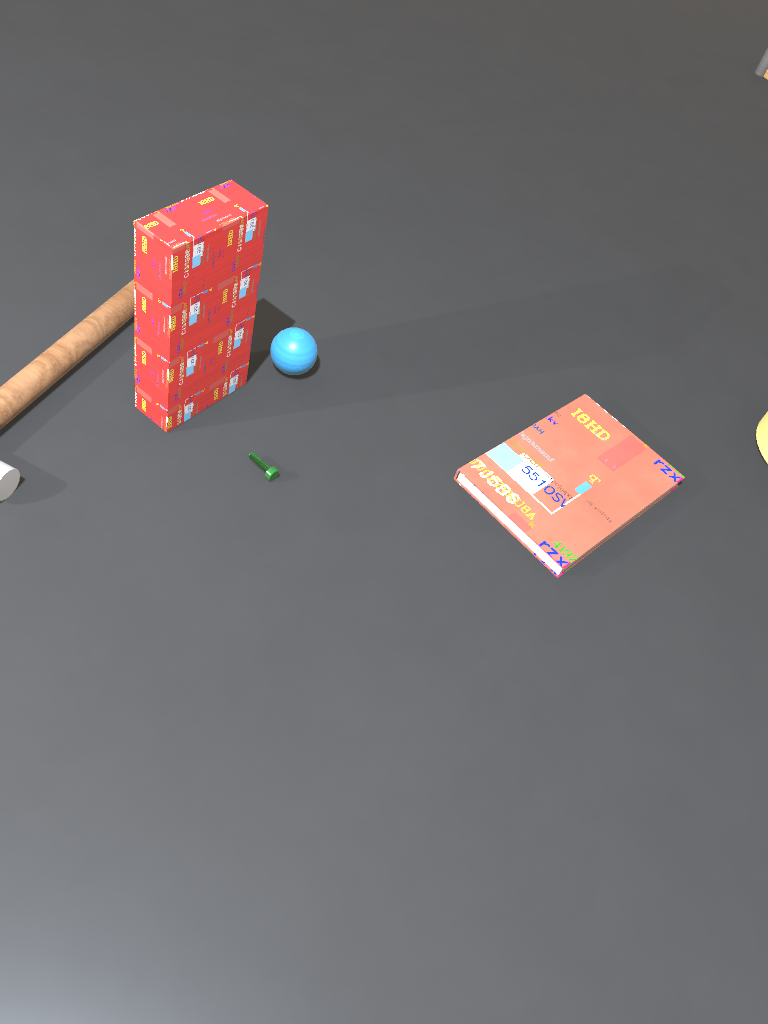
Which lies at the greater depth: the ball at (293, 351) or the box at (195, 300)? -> the ball
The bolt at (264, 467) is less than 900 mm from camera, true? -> yes
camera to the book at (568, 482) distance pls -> 790 mm
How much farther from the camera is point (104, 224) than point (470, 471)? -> 125 mm
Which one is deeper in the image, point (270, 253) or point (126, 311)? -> point (270, 253)
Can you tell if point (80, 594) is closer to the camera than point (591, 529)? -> yes
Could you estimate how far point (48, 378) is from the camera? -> 730 mm
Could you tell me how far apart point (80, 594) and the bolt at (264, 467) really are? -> 182 mm
